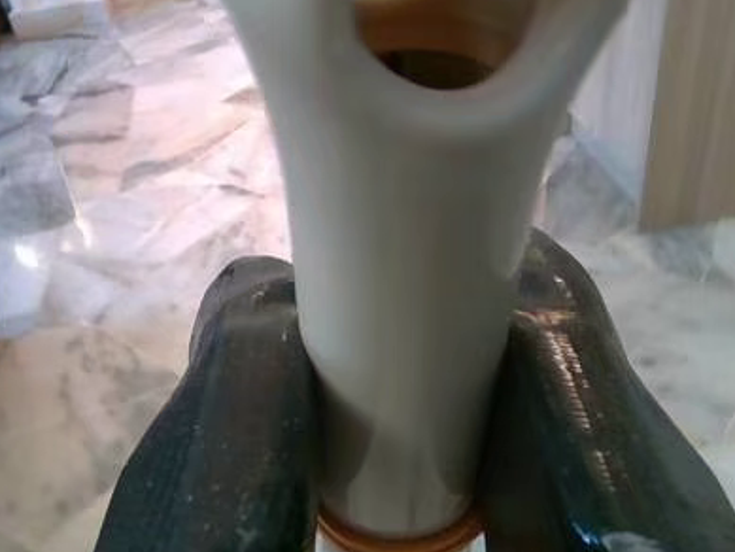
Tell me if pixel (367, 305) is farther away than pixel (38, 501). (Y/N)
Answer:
N
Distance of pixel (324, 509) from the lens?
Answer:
3.4 in
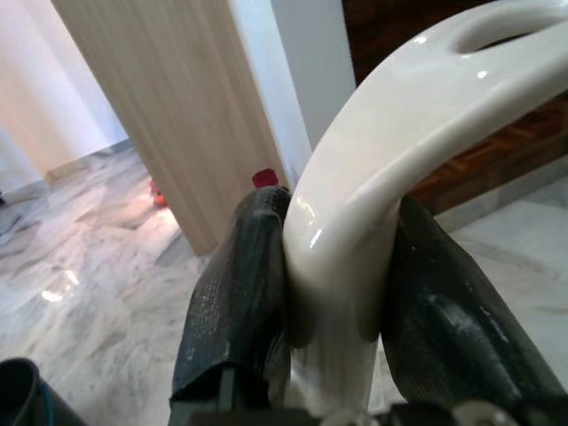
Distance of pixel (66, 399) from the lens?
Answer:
42.1 in
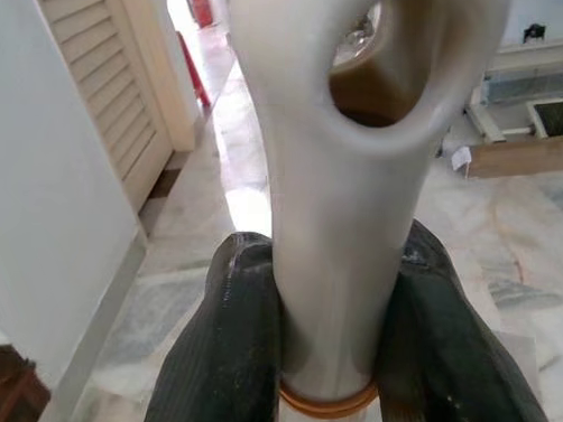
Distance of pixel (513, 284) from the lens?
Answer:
42.8 in
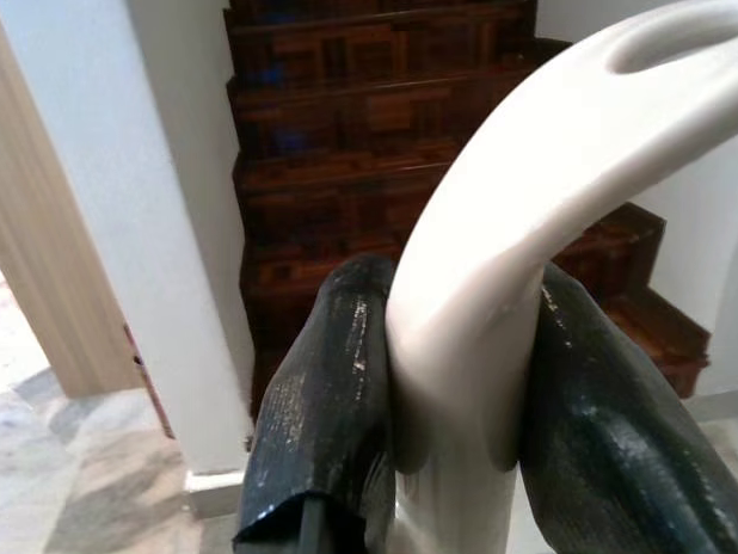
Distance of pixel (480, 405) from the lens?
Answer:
2.5 in
